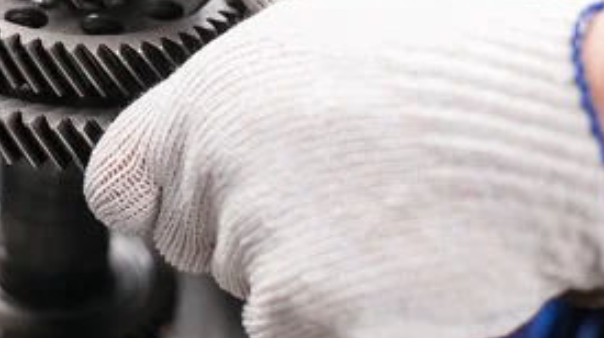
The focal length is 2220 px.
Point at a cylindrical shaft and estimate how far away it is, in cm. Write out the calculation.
Location: (47, 238)
Edge pixels: (20, 165), (69, 303)
Span in the image = √((69 - 20)² + (303 - 165)²) = 146 px
Physical span ≈ 6.1 cm
Distance from the camera = focal length × physical span / span in the image = 2220 × 6.1 / 146 = 92.8 cm
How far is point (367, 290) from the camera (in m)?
0.738
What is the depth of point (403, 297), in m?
0.737
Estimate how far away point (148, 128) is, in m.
0.789
